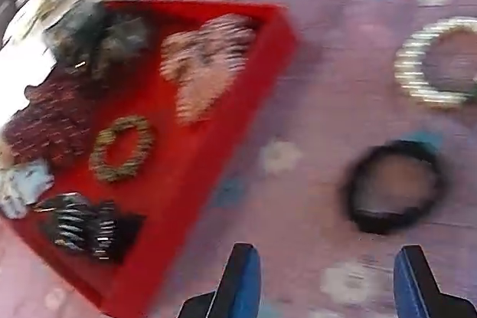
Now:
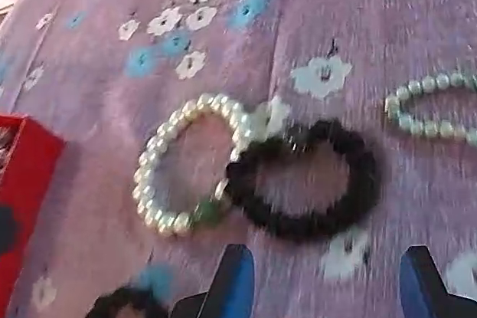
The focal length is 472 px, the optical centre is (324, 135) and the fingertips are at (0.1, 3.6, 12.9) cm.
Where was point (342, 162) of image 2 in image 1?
out of view
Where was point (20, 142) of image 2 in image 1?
[274, 24]
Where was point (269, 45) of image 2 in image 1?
out of view
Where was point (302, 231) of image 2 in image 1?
out of view
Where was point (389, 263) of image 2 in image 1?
out of view
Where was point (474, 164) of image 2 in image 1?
out of view
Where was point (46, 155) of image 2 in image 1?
[287, 44]
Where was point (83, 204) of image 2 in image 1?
[331, 85]
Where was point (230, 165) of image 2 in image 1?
out of view
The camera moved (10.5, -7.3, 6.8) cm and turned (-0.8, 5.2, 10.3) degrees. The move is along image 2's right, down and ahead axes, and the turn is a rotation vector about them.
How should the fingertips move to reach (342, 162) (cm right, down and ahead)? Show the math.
Match in image 1: out of view, so can't triangulate
Estimated depth ~ 18.5 cm
Right of the camera = (x - centre x) * depth / focal length = (342 - 324) * 18.5 / 472 = 0.7 cm
Down from the camera = (y - centre y) * depth / focal length = (162 - 135) * 18.5 / 472 = 1.1 cm
Offset = (right, down, depth) - fingertips = (0.7, 1.1, 18.5) - (0.1, 3.6, 12.9) = (0.6, -2.5, 5.6) cm
Between the fingers? no
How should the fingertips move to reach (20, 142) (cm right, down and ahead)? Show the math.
Match in image 1: (274, 24)
Lens distortion: too large to triangulate
Estimated depth ~ 23.8 cm
Right of the camera ~ -18.1 cm
Down from the camera ~ 0.4 cm
Offset = (right, down, depth) - fingertips = (-18.1, 0.4, 23.8) - (0.1, 3.6, 12.9) = (-18.2, -3.2, 10.9) cm
Between the fingers? no
